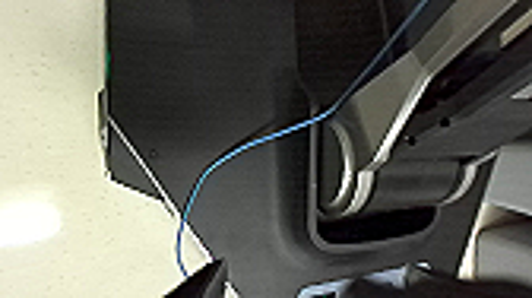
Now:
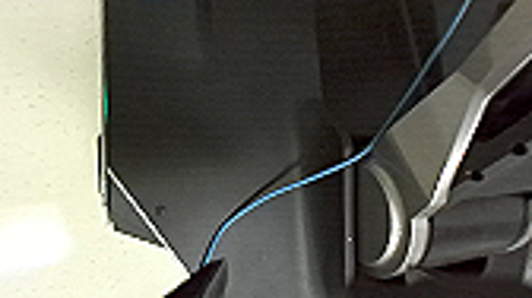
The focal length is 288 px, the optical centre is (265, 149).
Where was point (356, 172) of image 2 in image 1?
[320, 129]
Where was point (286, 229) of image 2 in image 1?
[261, 177]
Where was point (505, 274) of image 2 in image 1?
[446, 223]
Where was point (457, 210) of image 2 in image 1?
[401, 161]
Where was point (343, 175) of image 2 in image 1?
[310, 131]
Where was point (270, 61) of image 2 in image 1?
[253, 33]
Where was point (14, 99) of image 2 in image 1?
[18, 66]
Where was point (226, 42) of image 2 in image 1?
[214, 14]
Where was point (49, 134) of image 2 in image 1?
[50, 100]
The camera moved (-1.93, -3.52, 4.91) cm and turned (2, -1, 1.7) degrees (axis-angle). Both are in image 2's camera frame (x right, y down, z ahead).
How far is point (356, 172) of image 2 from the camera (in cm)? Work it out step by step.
Same point in image 1: (320, 129)
Lens distortion: small
With the camera's turn undone = (320, 129) rotated by (-2, 1, -1.7) degrees = (325, 137)
Disparity in y = 137 − 172 = -35 px
Pixels from centre = 137 − 149 = -12 px
Depth = (focal length × move down − pixels from centre × move ahead) / disparity = (288 × (-3.52) − (-12) × 4.91) / (-35) = (-1013.76 − (-58.92)) / (-35) = -954.84 / (-35) = 27.3 cm
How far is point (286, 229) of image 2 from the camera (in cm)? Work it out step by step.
Same point in image 1: (261, 177)
Lens distortion: small
With the camera's turn undone = (261, 177) rotated by (-2, 1, -1.7) degrees = (267, 187)
Disparity in y = 187 − 229 = -42 px
Pixels from centre = 187 − 149 = 38 px
Depth = (focal length × move down − pixels from centre × move ahead) / disparity = (288 × (-3.52) − 38 × 4.91) / (-42) = (-1013.76 − 186.58) / (-42) = -1200.34 / (-42) = 28.6 cm
